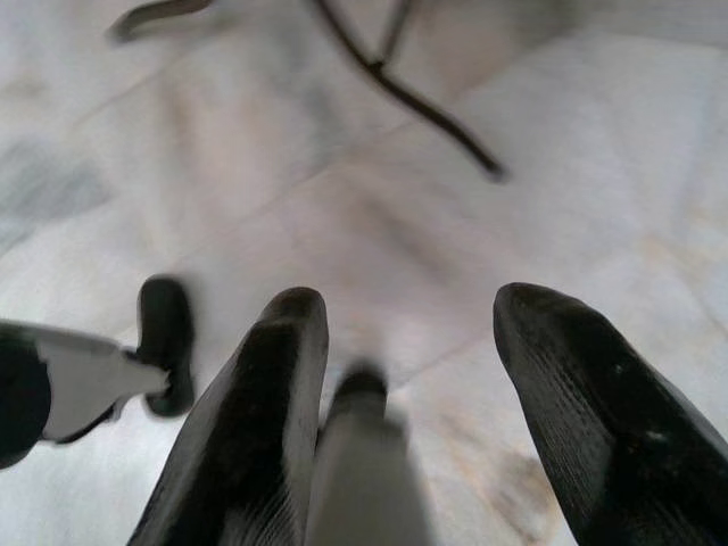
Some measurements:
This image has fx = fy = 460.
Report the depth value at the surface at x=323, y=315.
Approx. 9.9cm.
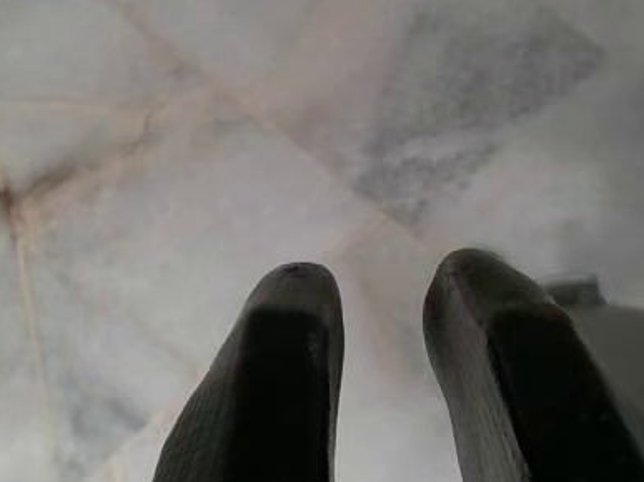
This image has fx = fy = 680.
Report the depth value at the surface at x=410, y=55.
Approx. 64.4cm.
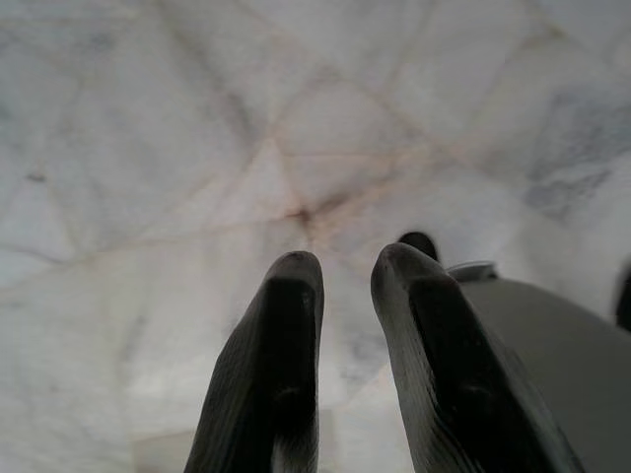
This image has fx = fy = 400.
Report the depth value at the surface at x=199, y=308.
Approx. 67.4cm.
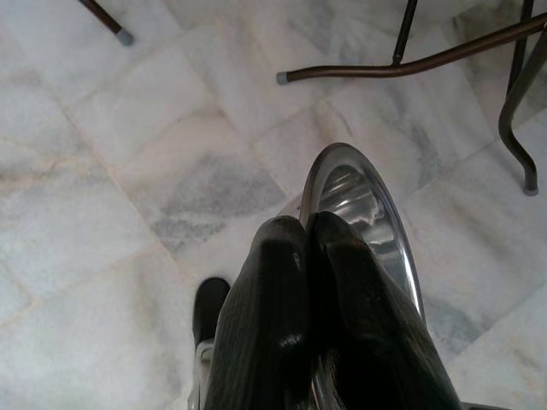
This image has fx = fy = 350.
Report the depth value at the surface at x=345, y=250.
Approx. 7.1cm.
